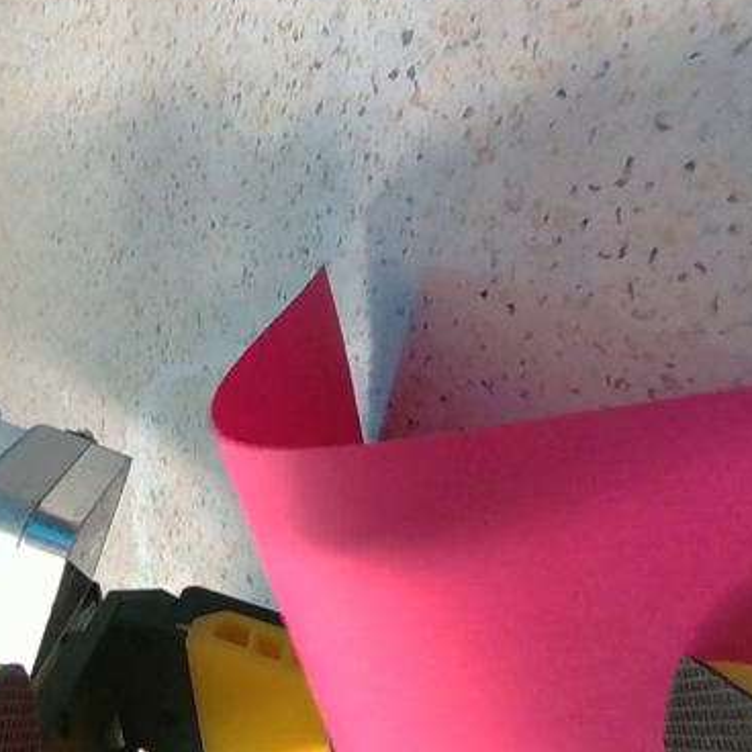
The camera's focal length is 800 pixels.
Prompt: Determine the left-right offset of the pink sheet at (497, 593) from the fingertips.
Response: Right 2.0 cm.

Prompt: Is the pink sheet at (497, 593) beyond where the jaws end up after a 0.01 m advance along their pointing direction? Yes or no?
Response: Yes.

